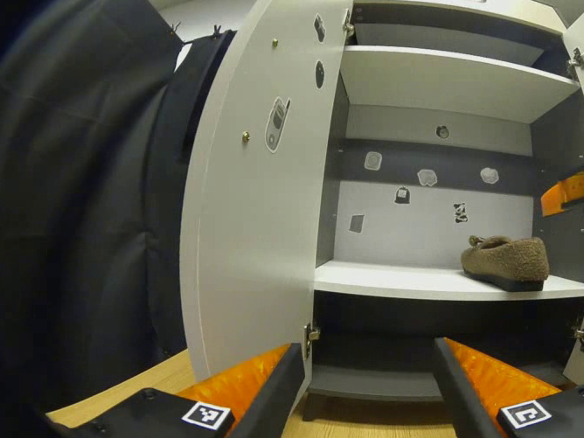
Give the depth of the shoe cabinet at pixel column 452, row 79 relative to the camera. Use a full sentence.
The camera is separated from the shoe cabinet at pixel column 452, row 79 by 0.451 metres.
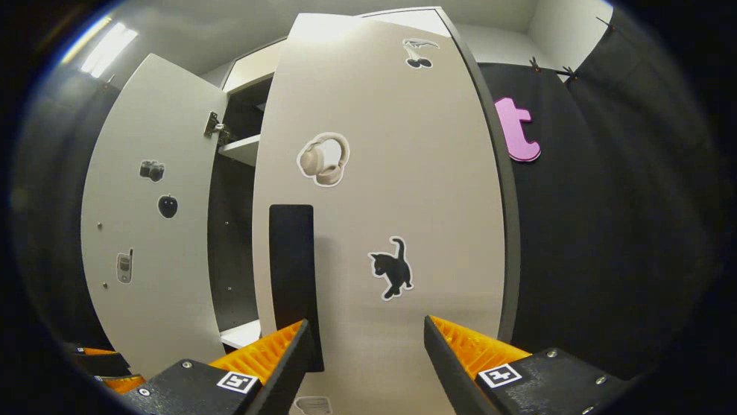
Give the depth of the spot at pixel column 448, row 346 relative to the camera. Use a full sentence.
The camera is separated from the spot at pixel column 448, row 346 by 0.102 metres.
